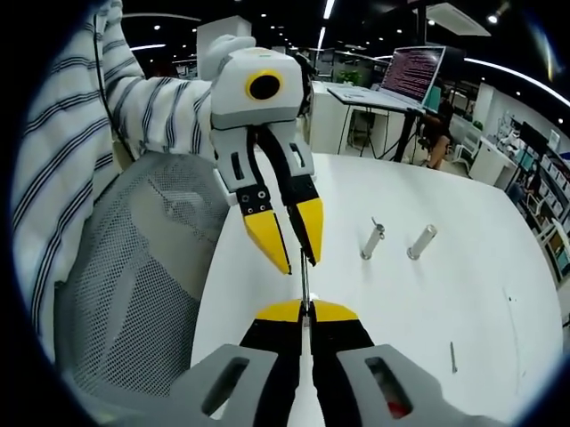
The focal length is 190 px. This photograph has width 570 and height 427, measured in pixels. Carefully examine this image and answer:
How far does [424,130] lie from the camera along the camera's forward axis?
1698 millimetres

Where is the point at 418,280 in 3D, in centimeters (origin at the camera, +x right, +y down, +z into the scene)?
(18.7, 9.7, 23.6)

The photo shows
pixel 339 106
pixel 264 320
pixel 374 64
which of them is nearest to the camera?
pixel 264 320

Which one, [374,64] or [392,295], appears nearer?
[392,295]

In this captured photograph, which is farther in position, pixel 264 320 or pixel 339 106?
pixel 339 106

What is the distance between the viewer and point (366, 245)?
10.14 inches

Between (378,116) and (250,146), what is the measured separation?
7.156 feet

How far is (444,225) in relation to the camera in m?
0.32

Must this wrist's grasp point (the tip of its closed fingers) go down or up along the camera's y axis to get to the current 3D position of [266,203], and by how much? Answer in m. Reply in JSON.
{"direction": "up", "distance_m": 0.072}

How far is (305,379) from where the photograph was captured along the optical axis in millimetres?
149

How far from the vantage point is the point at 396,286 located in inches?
9.16

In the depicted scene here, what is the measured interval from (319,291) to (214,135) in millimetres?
213

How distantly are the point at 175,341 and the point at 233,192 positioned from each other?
0.716 ft

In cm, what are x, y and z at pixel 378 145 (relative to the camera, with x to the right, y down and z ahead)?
(94.8, -83.7, 192.5)

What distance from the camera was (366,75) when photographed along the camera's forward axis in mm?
3712

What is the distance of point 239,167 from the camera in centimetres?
13.8

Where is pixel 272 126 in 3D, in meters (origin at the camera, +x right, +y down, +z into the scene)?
(-0.021, -0.081, 0.153)

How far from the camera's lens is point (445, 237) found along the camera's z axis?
0.30m

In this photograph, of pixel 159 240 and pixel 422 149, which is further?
pixel 422 149

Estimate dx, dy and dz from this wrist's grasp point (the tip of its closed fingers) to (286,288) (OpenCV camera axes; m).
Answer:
(-0.017, 0.030, 0.107)

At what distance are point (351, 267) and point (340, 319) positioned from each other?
183 mm

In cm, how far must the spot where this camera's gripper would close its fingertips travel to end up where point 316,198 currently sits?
7.9

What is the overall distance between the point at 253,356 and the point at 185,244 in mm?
258

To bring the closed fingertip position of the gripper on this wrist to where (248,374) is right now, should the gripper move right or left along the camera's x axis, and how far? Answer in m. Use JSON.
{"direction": "left", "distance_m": 0.020}

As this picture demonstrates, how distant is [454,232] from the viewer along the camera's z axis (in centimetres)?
30.8

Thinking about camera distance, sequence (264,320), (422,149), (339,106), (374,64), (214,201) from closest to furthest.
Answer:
(264,320) < (214,201) < (339,106) < (422,149) < (374,64)

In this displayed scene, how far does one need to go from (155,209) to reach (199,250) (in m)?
0.10
